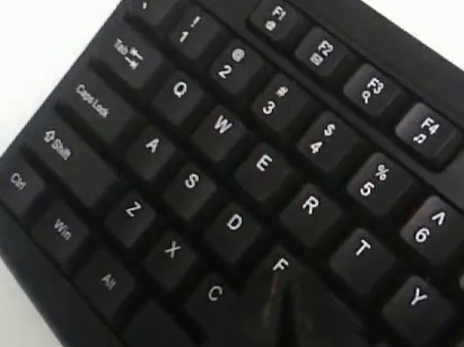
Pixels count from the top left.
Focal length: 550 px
the keyboard at (247,127) lateral offset from the fingertips (cm): left: 1
wrist cam up-down from the gripper's centerline to the keyboard at (247,127) (cm): up: 3
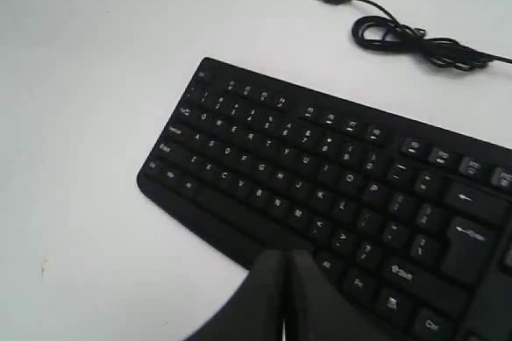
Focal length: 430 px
the keyboard at (430,222) lateral offset from the fingertips (cm): right: 9
